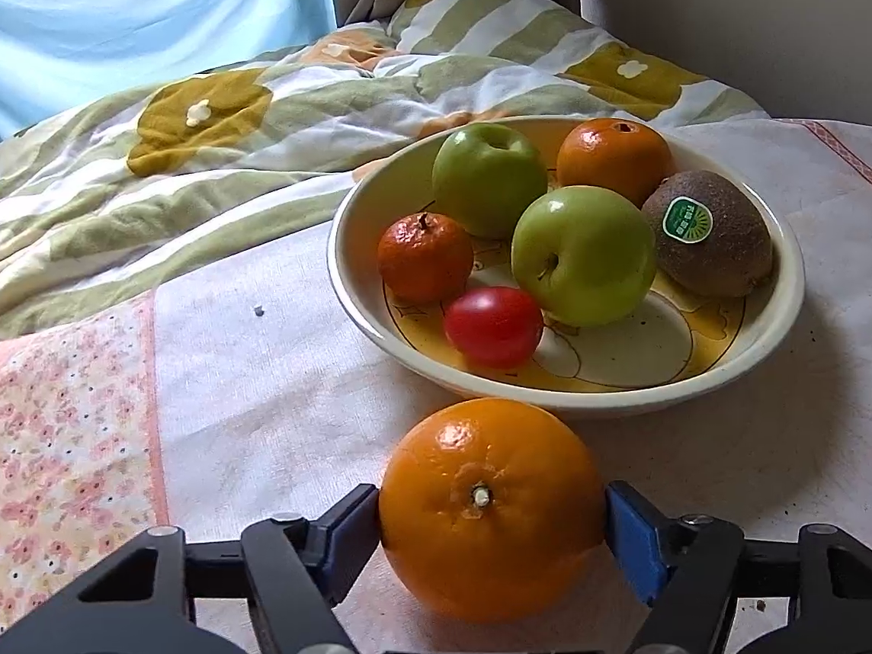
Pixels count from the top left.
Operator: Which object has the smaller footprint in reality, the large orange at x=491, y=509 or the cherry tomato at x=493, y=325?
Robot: cherry tomato
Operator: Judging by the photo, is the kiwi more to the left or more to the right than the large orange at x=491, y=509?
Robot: right
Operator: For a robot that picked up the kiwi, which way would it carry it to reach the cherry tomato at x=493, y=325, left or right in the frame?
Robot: left
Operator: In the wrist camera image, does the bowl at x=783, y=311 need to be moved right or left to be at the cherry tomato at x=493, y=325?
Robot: left
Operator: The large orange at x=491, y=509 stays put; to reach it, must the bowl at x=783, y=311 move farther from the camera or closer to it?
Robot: closer
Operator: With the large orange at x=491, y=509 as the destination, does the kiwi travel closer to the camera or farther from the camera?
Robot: closer
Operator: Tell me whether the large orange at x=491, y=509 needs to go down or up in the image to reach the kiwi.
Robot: up
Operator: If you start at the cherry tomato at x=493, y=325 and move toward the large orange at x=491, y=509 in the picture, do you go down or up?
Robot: down
